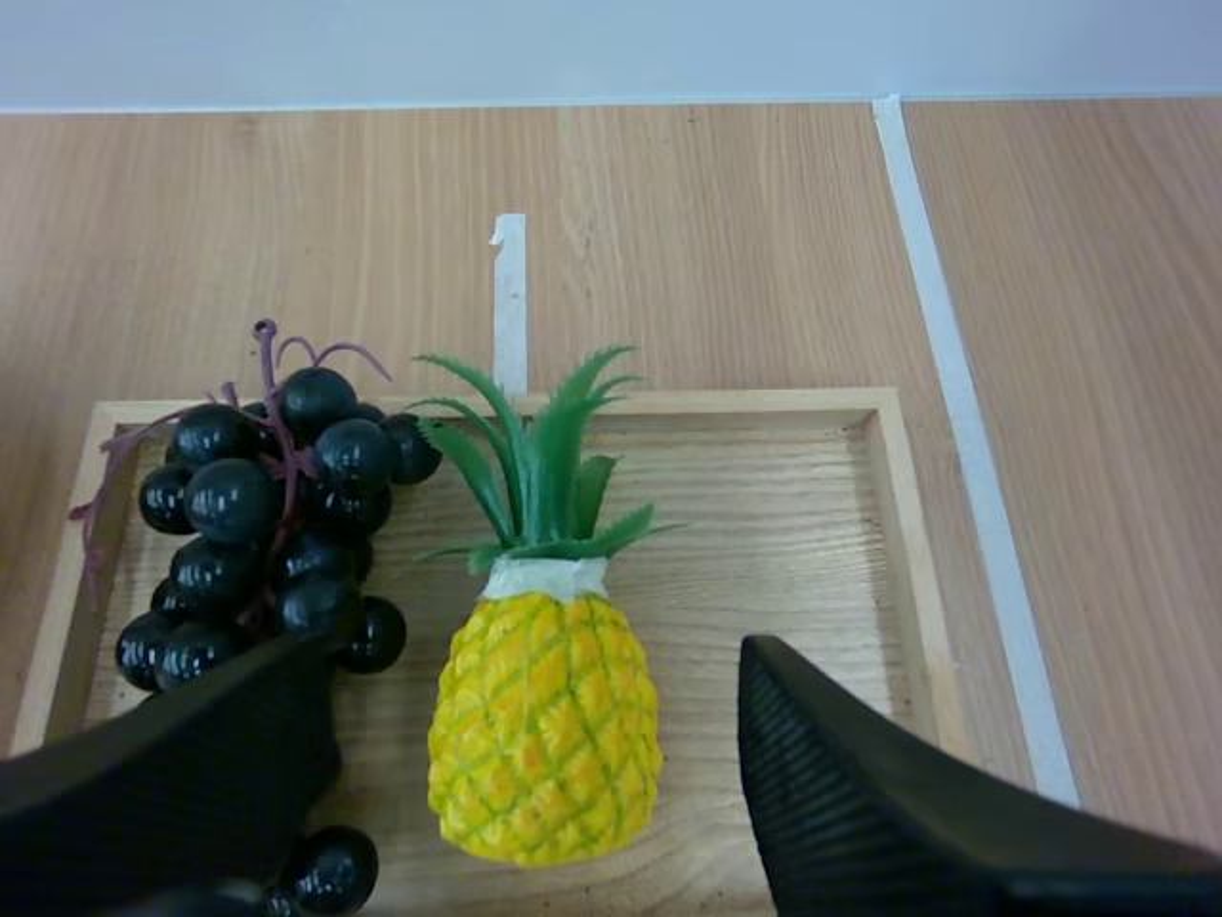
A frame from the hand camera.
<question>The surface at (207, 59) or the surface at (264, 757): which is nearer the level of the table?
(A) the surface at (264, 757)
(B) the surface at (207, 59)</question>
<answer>(B) the surface at (207, 59)</answer>
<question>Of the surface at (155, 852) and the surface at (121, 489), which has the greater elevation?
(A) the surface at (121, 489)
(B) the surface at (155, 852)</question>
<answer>(B) the surface at (155, 852)</answer>
